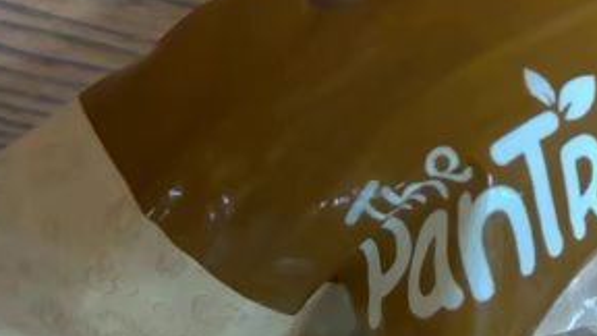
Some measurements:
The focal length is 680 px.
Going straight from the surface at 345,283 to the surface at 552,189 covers 0.03 m.
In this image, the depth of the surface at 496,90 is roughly 0.07 m.
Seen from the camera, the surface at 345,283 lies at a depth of 0.08 m.
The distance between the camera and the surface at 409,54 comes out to 0.08 m.
